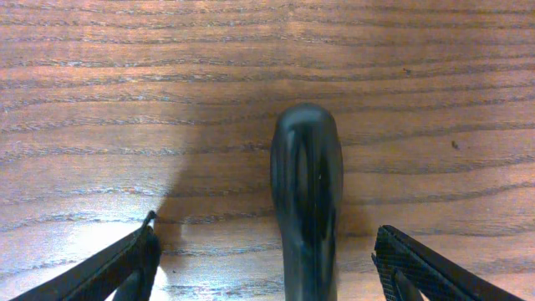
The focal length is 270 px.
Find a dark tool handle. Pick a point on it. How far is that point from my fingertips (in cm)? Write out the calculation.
Where the fingertips would meet: pixel (264, 248), depth ≈ 9.5 cm
Dark tool handle: pixel (307, 170), depth ≈ 8.1 cm
Ahead = object depth − fingertip depth = 8.1 − 9.5 = -1.4 cm
Right of the fingertips ≈ 1.3 cm
Down from the fingertips ≈ -2.9 cm
Straight-line distance = √(ahead² + right² + down²) = √((-1.4)² + 1.3² + (-2.9)²) = 3.5 cm
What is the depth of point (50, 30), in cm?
9.4
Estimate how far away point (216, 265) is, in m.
0.10
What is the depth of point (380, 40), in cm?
9.9
